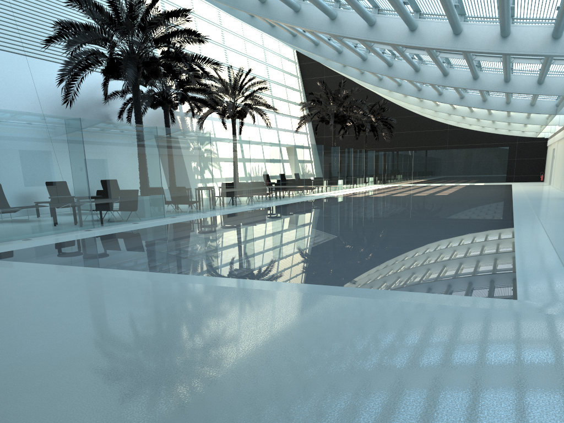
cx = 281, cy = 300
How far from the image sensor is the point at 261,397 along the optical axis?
2789 millimetres

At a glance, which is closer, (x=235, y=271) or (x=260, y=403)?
(x=260, y=403)

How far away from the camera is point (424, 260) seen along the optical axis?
7.07m

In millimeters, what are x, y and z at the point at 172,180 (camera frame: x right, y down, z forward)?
(-3389, -3717, 14884)

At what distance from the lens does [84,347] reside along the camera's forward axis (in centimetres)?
369

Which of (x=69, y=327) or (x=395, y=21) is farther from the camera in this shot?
(x=395, y=21)

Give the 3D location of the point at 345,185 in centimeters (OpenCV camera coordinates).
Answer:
(406, -734, 3065)

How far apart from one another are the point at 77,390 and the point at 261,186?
18115 millimetres

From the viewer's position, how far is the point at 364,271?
638 cm

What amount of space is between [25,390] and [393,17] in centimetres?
1113

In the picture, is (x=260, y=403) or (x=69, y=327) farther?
(x=69, y=327)

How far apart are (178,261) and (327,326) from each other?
405 centimetres

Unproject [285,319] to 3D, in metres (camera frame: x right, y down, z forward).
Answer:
(0.03, 0.17, 4.25)

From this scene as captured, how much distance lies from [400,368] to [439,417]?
2.12 ft

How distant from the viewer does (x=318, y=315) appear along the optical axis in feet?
14.2

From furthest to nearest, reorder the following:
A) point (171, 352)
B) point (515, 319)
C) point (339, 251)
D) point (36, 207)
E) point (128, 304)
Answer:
point (36, 207) > point (339, 251) > point (128, 304) > point (515, 319) > point (171, 352)

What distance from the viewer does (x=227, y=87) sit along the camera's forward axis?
81.7ft

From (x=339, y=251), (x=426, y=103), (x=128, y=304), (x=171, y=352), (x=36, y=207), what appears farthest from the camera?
(x=426, y=103)

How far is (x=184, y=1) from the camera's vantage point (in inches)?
1088

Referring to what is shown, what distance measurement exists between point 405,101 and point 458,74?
506 inches

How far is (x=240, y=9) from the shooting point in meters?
12.1

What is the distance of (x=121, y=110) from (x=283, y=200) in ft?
26.9

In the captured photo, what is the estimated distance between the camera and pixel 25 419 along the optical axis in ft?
8.57
